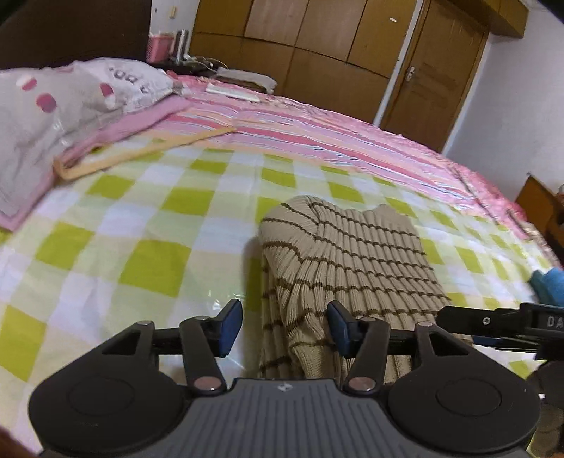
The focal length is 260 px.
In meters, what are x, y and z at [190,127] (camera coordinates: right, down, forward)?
(-0.220, -0.275, 0.544)

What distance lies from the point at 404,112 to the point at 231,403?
3112mm

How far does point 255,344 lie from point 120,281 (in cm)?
12.6

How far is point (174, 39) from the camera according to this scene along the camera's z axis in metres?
1.00

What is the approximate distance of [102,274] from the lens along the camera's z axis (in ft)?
0.62

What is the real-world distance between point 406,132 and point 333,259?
119.42 inches

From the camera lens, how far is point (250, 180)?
1.221ft

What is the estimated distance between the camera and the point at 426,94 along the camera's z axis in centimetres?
226.1

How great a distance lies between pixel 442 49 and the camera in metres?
1.88

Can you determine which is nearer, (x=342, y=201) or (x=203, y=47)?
(x=342, y=201)

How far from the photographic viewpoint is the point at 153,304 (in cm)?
18.7

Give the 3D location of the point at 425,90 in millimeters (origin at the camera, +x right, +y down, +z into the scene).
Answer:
(1554, -1704, 2226)

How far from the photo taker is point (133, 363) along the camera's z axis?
60mm

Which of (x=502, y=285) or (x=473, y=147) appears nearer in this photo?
(x=502, y=285)

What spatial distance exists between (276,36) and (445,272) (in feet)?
6.94

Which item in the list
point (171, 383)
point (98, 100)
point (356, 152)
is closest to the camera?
point (171, 383)

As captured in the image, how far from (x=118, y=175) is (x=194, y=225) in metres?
0.16

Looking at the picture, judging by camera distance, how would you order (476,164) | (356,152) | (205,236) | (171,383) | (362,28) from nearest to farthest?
(171,383) → (205,236) → (356,152) → (362,28) → (476,164)

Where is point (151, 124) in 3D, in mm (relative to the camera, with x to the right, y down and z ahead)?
(-299, -270, 493)

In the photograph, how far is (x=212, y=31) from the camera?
1.54 metres

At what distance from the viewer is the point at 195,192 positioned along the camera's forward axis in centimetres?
31.8

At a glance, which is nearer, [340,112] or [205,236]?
[205,236]

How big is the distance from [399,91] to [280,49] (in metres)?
1.41
